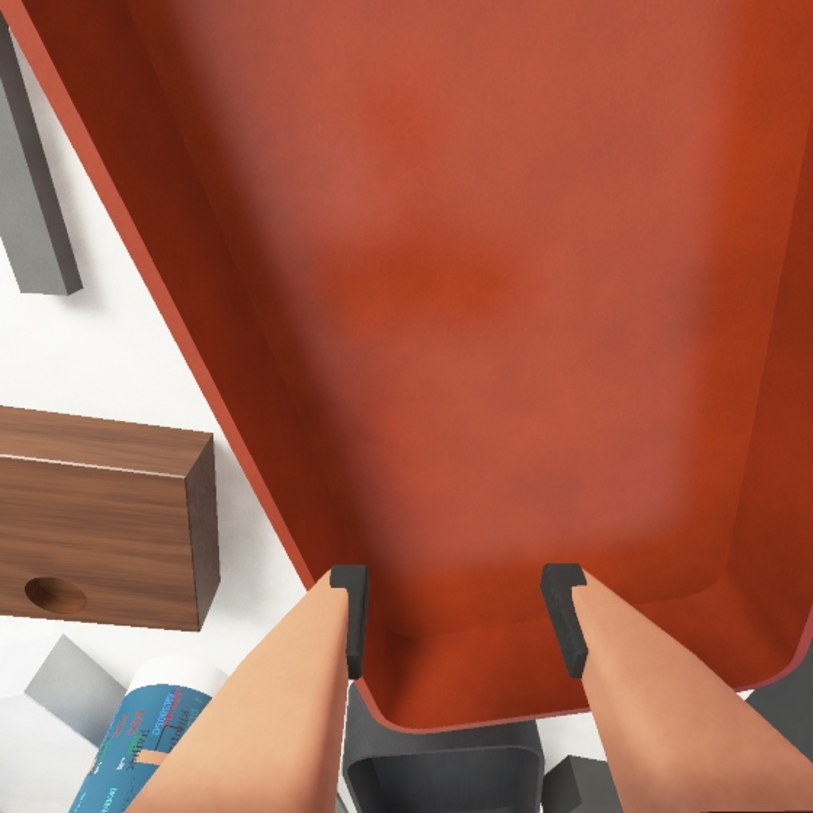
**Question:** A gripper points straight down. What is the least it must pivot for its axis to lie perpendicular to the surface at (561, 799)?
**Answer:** 90 degrees

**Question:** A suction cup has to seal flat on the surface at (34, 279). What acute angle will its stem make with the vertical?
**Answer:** 0 degrees

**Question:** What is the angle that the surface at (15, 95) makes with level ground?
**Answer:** 90 degrees

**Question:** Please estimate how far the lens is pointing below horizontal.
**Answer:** 59 degrees

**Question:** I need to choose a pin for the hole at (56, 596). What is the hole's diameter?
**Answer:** 2 centimetres

